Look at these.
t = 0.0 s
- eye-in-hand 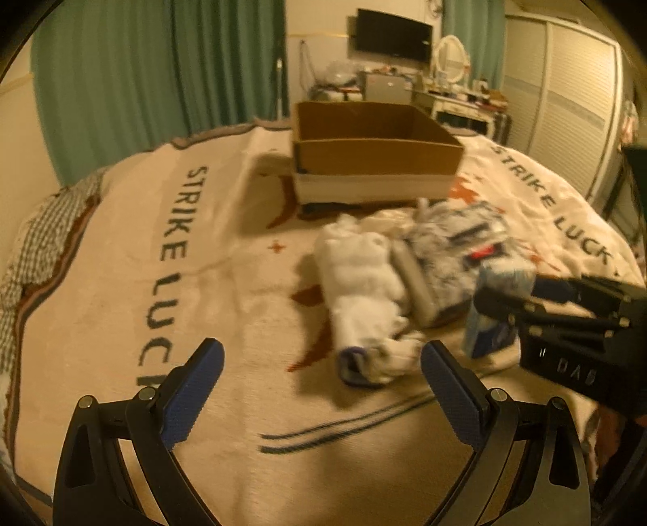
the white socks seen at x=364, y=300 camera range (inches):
7
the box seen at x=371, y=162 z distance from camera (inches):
10
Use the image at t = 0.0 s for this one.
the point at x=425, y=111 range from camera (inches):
65
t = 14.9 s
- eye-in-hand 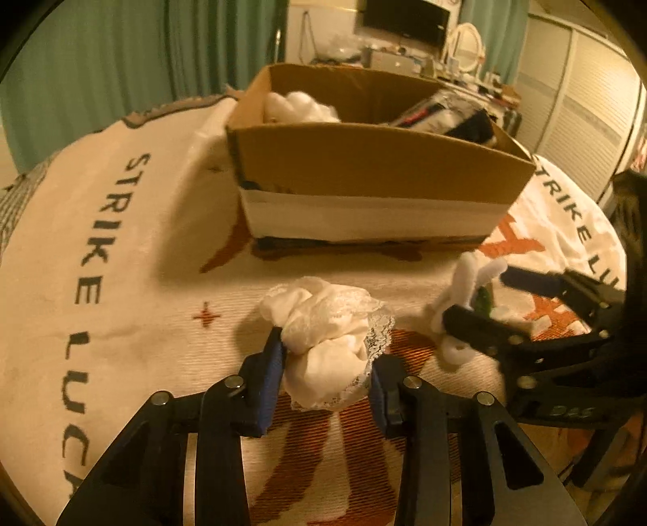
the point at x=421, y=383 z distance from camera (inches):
3
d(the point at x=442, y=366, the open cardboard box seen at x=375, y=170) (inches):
5
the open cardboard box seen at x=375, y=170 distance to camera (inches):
5
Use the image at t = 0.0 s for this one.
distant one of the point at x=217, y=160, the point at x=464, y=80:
point at x=464, y=80
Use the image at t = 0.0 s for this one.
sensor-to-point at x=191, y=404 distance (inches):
3
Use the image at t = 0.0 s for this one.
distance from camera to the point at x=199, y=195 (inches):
14
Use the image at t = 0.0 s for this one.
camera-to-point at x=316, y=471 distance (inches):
5
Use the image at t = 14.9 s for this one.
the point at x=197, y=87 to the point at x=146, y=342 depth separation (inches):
48
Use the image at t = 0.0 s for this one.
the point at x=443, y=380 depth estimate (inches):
3
